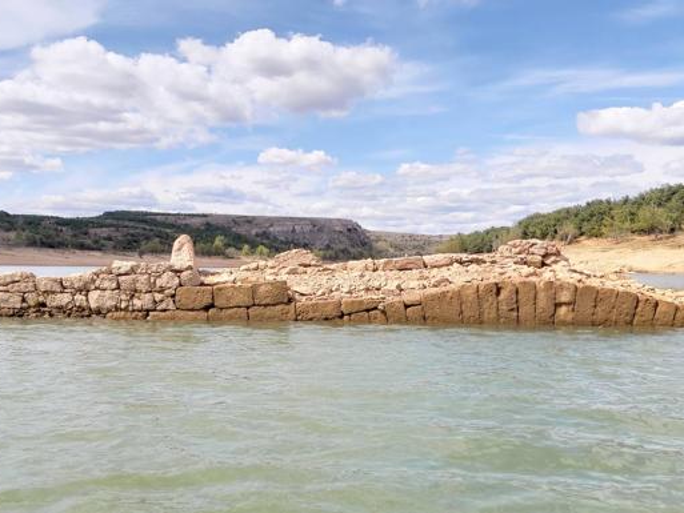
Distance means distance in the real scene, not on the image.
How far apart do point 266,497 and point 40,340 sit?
8223 millimetres

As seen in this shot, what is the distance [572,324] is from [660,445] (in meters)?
7.99

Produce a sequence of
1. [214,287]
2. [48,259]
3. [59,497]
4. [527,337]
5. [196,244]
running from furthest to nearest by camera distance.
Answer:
[196,244] > [48,259] > [214,287] > [527,337] > [59,497]

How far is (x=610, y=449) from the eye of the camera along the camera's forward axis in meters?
5.63

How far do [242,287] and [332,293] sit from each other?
179 centimetres

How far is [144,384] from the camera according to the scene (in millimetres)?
8002

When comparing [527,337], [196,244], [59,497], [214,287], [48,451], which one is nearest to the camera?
[59,497]

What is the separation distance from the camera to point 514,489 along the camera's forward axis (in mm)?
4695

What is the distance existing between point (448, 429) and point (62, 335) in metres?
8.25

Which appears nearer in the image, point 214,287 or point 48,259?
point 214,287

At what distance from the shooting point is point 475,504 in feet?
14.5

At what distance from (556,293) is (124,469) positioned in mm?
10288

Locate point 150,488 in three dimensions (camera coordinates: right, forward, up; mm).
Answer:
(-1226, 4663, -1481)

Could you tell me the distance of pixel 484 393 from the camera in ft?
24.7

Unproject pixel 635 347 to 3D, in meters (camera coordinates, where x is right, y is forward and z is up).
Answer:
(4.43, 11.14, -1.37)

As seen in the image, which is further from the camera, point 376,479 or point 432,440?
point 432,440

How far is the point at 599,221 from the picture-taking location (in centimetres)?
7028

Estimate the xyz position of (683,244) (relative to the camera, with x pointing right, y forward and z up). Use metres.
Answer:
(26.14, 56.52, 0.92)

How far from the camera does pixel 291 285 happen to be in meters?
14.8

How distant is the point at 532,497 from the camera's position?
4544 millimetres

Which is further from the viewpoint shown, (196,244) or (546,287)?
(196,244)

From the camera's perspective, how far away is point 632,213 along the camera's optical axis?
224 ft

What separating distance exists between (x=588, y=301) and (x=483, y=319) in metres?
1.94
